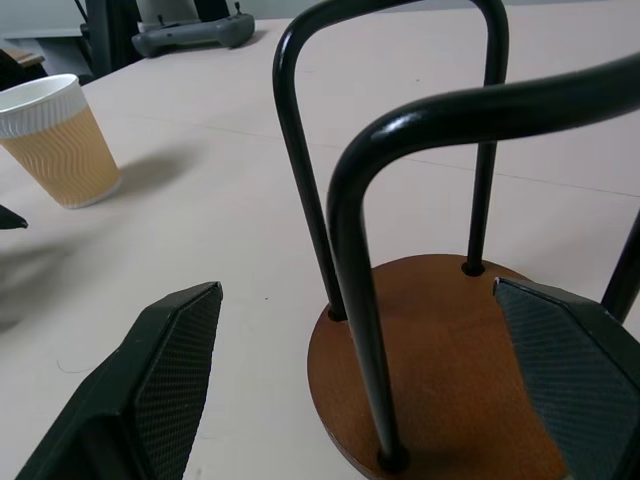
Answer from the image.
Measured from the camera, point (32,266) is 0.273 m away.
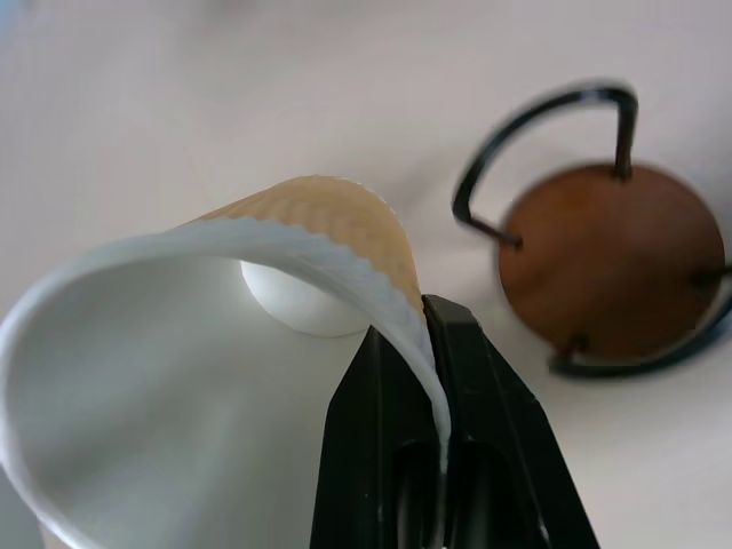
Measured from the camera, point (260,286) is 0.138 m away.
